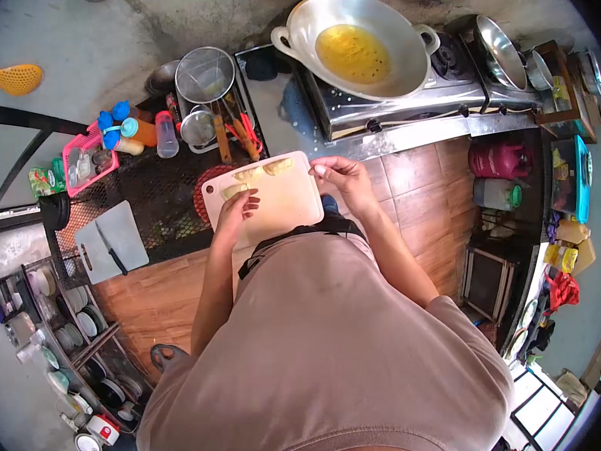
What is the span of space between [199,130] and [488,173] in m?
1.789

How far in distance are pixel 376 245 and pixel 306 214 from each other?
323 millimetres

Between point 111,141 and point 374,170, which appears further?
point 374,170

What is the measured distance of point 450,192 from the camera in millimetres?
1514

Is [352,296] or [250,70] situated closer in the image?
[352,296]

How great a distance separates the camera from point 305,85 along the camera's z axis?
0.683 m

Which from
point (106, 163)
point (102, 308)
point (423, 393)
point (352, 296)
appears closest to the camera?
point (423, 393)

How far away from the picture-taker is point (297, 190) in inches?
27.58

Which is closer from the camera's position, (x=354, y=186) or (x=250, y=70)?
(x=354, y=186)

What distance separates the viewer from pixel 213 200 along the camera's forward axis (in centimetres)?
69.8

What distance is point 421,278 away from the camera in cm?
39.2

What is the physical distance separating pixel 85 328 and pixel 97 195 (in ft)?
4.431

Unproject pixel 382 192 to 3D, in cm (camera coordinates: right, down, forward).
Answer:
(56.8, -22.1, 153.4)

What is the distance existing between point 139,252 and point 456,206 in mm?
1995

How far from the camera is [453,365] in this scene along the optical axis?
16.2cm

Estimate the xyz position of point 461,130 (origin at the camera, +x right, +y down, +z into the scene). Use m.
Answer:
(0.647, -0.367, 0.709)

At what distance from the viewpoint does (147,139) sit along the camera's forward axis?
0.581 m

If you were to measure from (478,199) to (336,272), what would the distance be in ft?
5.709

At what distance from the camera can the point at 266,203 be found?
0.700m

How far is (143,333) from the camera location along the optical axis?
4.777 feet

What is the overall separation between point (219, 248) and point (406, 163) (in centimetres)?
139.9

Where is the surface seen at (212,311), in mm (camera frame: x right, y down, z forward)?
(-174, 175, 425)

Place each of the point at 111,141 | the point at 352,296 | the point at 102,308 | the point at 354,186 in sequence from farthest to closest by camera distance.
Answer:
the point at 102,308 > the point at 111,141 > the point at 354,186 > the point at 352,296
